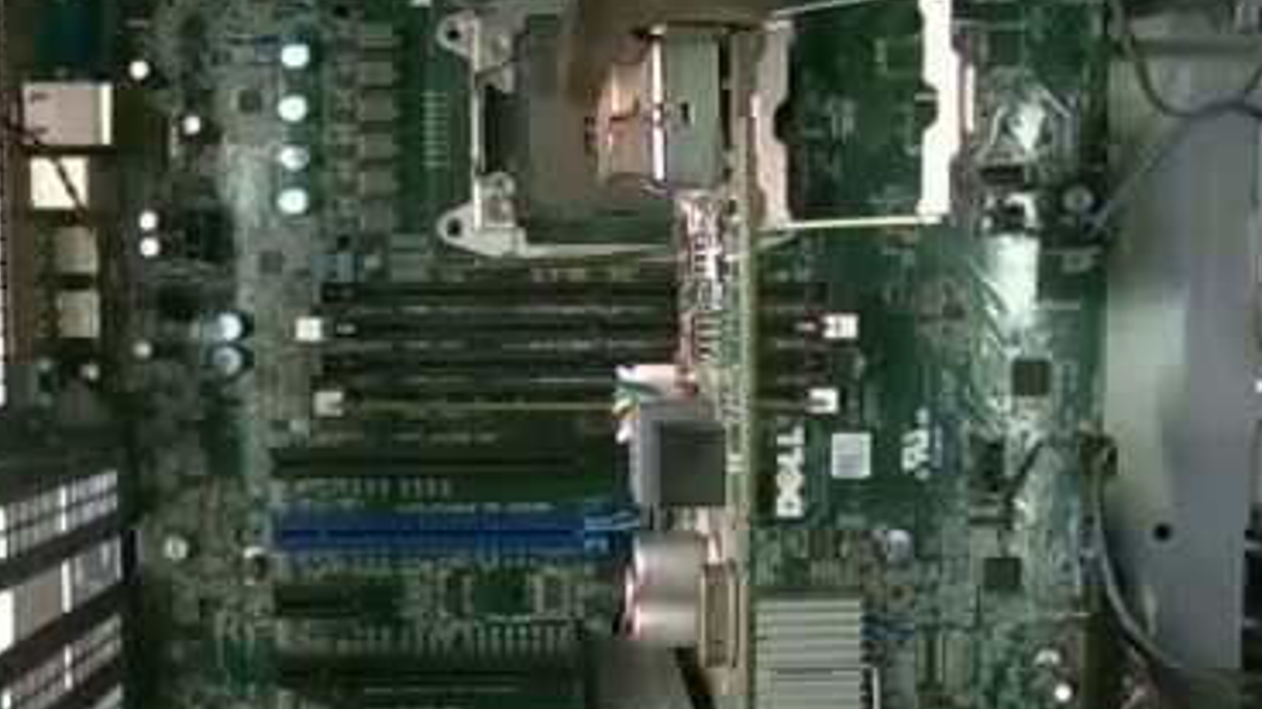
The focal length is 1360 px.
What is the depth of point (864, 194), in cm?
39.3
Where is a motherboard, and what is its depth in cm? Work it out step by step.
Location: (383, 311)
Endpoints: (58, 355), (1097, 341)
Apparent span = √((1097 - 58)² + (355 - 341)²) = 1039 px
Real span ≈ 30.0 cm
Distance from the camera = focal length × real span / apparent span = 1360 × 30.0 / 1039 = 39.3 cm
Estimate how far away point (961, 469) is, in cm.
39.8
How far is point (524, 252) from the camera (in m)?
0.391
